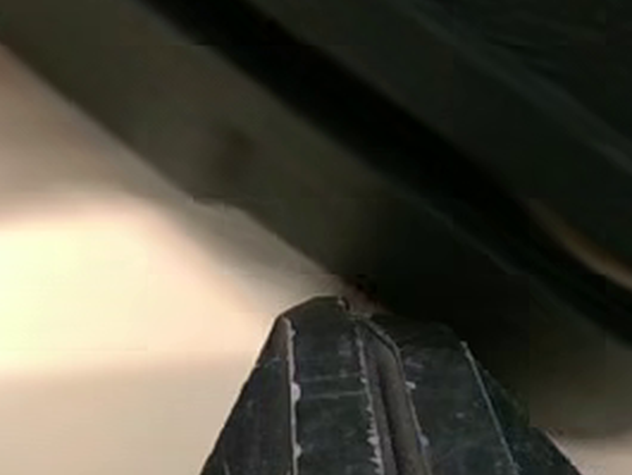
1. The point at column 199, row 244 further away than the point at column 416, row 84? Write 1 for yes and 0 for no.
1
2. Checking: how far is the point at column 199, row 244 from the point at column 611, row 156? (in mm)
Around 56mm
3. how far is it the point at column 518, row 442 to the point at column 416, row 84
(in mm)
Around 27mm
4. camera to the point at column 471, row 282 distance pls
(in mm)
Around 83mm
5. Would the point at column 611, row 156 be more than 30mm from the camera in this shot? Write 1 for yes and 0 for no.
1
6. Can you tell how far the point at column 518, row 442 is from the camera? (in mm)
Around 67mm
